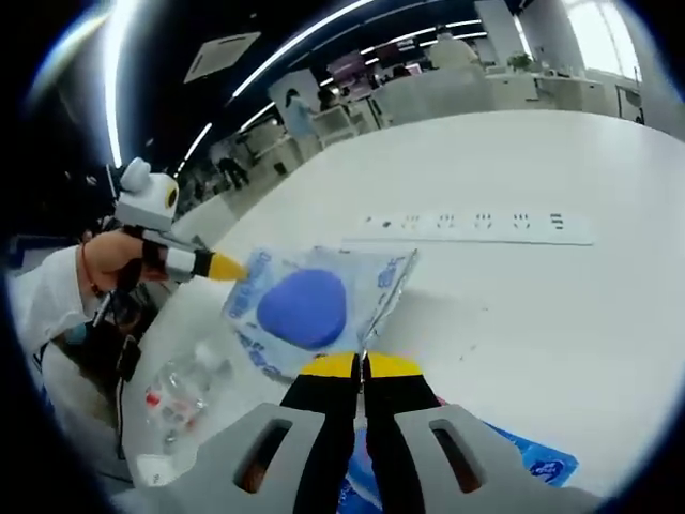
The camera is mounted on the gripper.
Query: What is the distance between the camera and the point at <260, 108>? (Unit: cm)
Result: 396.0 cm
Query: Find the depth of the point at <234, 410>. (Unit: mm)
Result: 151 mm
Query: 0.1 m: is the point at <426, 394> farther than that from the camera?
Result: no
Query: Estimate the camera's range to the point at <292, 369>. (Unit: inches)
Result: 6.3 in
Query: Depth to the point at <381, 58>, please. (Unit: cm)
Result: 220.7 cm
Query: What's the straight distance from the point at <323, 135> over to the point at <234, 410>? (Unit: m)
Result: 2.881 m
